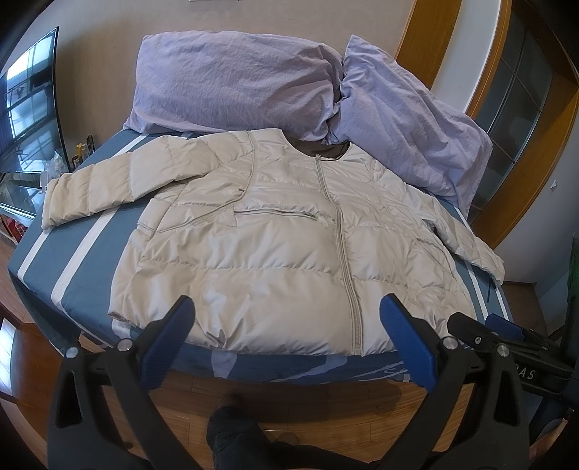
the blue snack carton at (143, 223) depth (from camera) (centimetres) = Not in the image
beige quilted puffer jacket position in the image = (275, 246)
